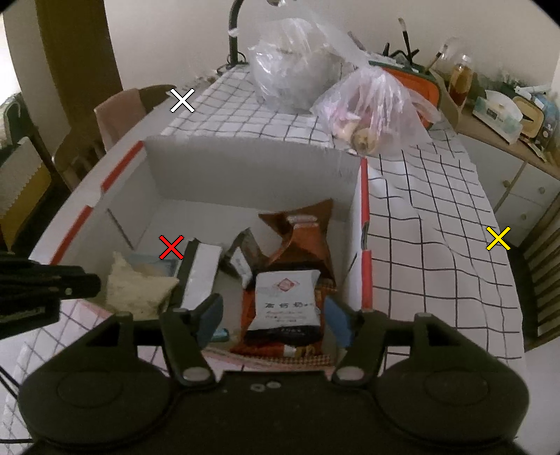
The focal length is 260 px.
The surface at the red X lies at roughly 31.9 cm from the camera.
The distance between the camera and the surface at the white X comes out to 60.2 cm.
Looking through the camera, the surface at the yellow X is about 32.3 cm away.
